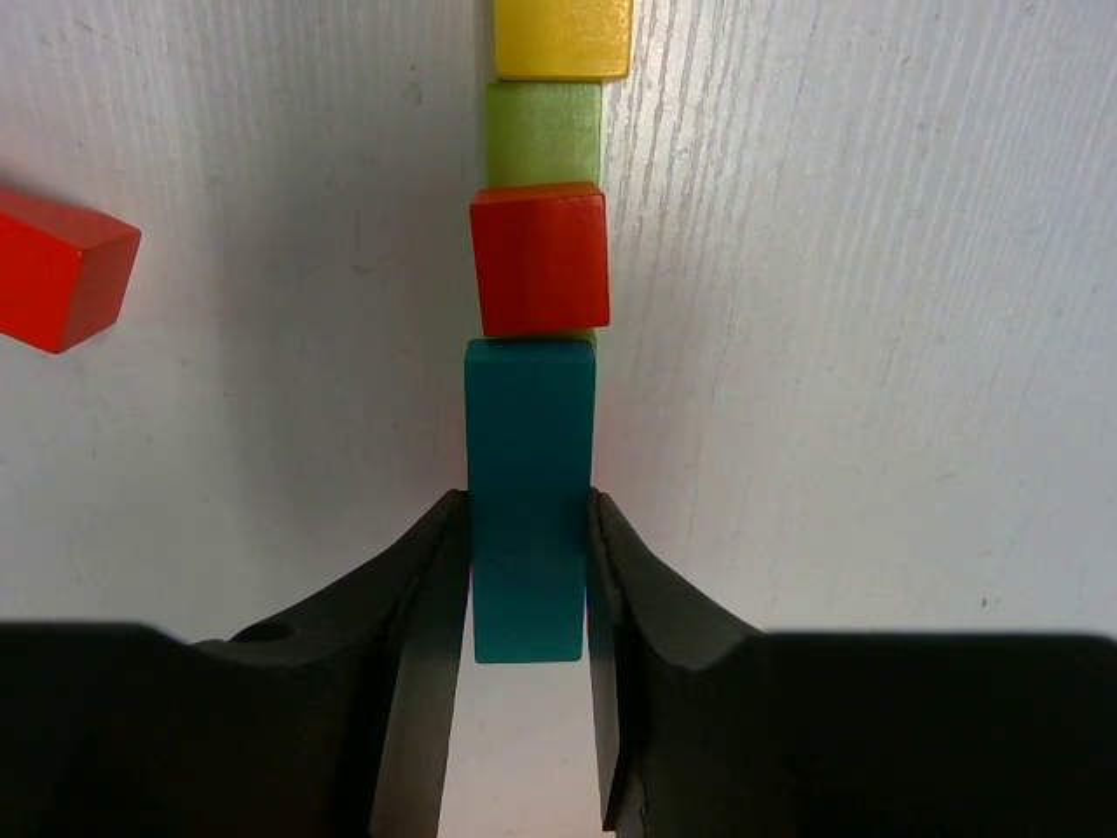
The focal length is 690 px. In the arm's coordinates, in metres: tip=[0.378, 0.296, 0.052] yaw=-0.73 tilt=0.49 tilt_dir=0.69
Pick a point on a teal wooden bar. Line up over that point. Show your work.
Teal wooden bar: at (527, 419)
Spot straight below the gripper: (530, 505)
Gap right in the image ~ 0.000 m
Gap up in the image ~ 0.023 m
Image right, in the arm's axes = (cos(yaw), sin(yaw)) = (cos(-0.73), sin(-0.73)) = (0.745, -0.667)
Image up, in the arm's axes = (-sin(yaw), cos(yaw)) = (0.667, 0.745)
Move = gap right * image right + gap up * image up = 0.000 * (0.745, -0.667) + 0.023 * (0.667, 0.745) = (0.015, 0.017) m
Target = tip + move = (0.378, 0.296) + (0.015, 0.017) = (0.393, 0.313) m
Distance to move = sqrt(0.015**2 + 0.017**2) = 0.023 m
Lined up before the move (within 0.02 m)? 0.023 >= 0.02, so no
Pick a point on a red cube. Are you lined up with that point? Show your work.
Red cube: at (540, 259)
Spot straight below the gripper: (530, 505)
Gap right in the image ~ 0.002 m
Gap up in the image ~ 0.053 m
Image right, in the arm's axes = (cos(yaw), sin(yaw)) = (cos(-0.73), sin(-0.73)) = (0.745, -0.667)
Image up, in the arm's axes = (-sin(yaw), cos(yaw)) = (0.667, 0.745)
Move = gap right * image right + gap up * image up = 0.002 * (0.745, -0.667) + 0.053 * (0.667, 0.745) = (0.037, 0.038) m
Target = tip + move = (0.378, 0.296) + (0.037, 0.038) = (0.415, 0.334) m
Distance to move = sqrt(0.037**2 + 0.038**2) = 0.053 m
Lined up (within 0.02 m)? 0.053 >= 0.02, so no
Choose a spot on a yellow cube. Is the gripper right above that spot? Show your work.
Yellow cube: at (562, 35)
Spot straight below the gripper: (530, 505)
Gap right in the image ~ 0.007 m
Gap up in the image ~ 0.091 m
Image right, in the arm's axes = (cos(yaw), sin(yaw)) = (cos(-0.73), sin(-0.73)) = (0.745, -0.667)
Image up, in the arm's axes = (-sin(yaw), cos(yaw)) = (0.667, 0.745)
Move = gap right * image right + gap up * image up = 0.007 * (0.745, -0.667) + 0.091 * (0.667, 0.745) = (0.066, 0.063) m
Target = tip + move = (0.378, 0.296) + (0.066, 0.063) = (0.444, 0.359) m
Distance to move = sqrt(0.066**2 + 0.063**2) = 0.091 m
Lined up (within 0.02 m)? 0.091 >= 0.02, so no
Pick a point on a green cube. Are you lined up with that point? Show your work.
Green cube: at (543, 133)
Spot straight below the gripper: (530, 505)
Gap right in the image ~ 0.004 m
Gap up in the image ~ 0.075 m
Image right, in the arm's axes = (cos(yaw), sin(yaw)) = (cos(-0.73), sin(-0.73)) = (0.745, -0.667)
Image up, in the arm's axes = (-sin(yaw), cos(yaw)) = (0.667, 0.745)
Move = gap right * image right + gap up * image up = 0.004 * (0.745, -0.667) + 0.075 * (0.667, 0.745) = (0.053, 0.053) m
Target = tip + move = (0.378, 0.296) + (0.053, 0.053) = (0.431, 0.349) m
Distance to move = sqrt(0.053**2 + 0.053**2) = 0.075 m
Lined up (within 0.02 m)? 0.075 >= 0.02, so no
